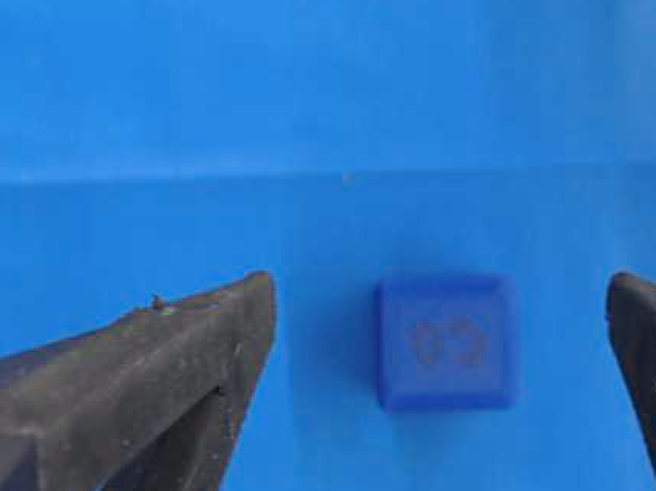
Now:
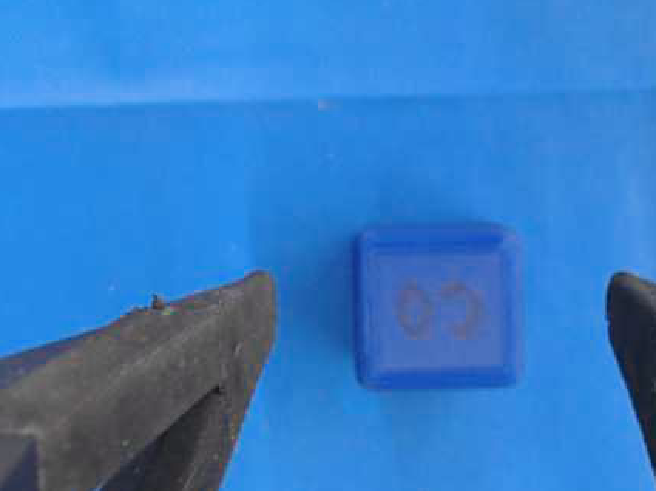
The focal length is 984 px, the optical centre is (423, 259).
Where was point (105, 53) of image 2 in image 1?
[165, 129]
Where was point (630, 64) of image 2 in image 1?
[608, 142]
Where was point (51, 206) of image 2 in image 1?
[115, 257]
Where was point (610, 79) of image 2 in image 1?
[591, 154]
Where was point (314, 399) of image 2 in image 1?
[337, 426]
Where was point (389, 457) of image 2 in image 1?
[402, 478]
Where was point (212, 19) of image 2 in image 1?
[256, 102]
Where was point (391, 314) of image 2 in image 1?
[407, 346]
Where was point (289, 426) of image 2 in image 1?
[315, 450]
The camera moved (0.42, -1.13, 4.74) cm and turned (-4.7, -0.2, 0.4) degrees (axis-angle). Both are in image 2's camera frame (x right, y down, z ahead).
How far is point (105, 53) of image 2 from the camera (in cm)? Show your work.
Same point in image 1: (165, 129)
Lens distortion: small
Corrected for the turn = (165, 129) rotated by (4.7, 0.2, -0.4) degrees = (164, 48)
Shift in x = 164 - 105 = 59 px
Pixels from centre = 164 - 423 = -259 px
Depth = (focal length * move right - pixels from centre * move ahead) / shift = (984 * 0.42 - (-259) * 4.74) / 59 = (413.28 - (-1227.66)) / 59 = 1640.94 / 59 = 27.8 cm
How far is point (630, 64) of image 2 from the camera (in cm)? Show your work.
Same point in image 1: (608, 142)
Lens distortion: small
Corrected for the turn = (608, 142) rotated by (4.7, 0.2, -0.4) degrees = (613, 58)
Shift in x = 613 - 630 = -17 px
Pixels from centre = 613 - 423 = 190 px
Depth = (focal length * move right - pixels from centre * move ahead) / shift = (984 * 0.42 - 190 * 4.74) / (-17) = (413.28 - 900.6) / (-17) = -487.32 / (-17) = 28.7 cm
